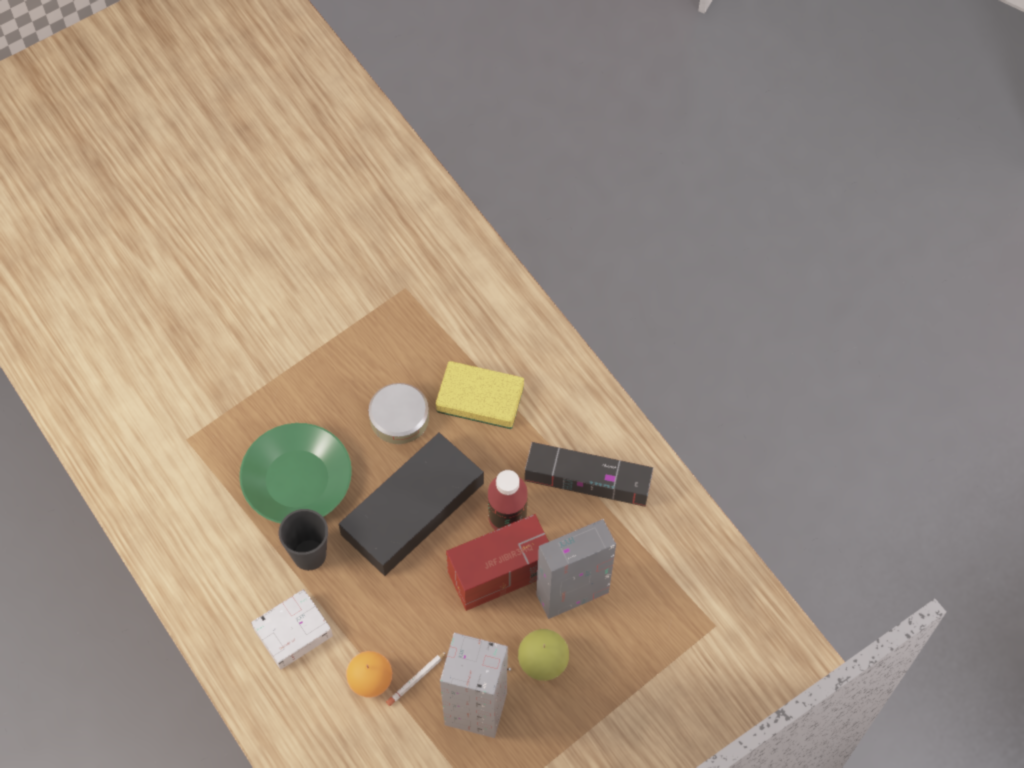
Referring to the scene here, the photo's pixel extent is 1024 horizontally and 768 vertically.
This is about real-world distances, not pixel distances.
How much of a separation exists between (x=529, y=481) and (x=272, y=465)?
0.365 metres

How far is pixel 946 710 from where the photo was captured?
9.554ft

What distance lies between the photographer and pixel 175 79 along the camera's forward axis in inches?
108.76

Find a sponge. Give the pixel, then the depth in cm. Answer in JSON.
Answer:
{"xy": [480, 395], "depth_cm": 247.2}

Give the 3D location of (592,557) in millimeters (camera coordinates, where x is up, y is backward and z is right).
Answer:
(-222, -2209, 103)

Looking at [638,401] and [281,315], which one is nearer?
[281,315]

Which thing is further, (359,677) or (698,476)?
(698,476)

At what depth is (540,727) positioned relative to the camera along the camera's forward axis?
2.278 meters

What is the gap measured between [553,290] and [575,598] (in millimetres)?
1072

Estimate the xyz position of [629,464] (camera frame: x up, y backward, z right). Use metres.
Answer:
(-0.113, -2.410, 0.164)

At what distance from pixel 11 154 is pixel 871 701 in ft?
5.048

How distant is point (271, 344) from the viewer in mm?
2541

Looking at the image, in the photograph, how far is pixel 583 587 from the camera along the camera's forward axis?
2.296 m

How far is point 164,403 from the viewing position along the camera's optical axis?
98.26 inches

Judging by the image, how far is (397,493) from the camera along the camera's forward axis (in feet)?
7.825

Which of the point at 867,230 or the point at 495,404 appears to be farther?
the point at 867,230

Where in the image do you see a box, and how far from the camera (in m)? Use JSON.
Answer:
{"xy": [575, 568], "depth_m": 2.217}

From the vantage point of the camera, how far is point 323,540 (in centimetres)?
230.7

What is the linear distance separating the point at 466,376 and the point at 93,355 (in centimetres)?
55.2
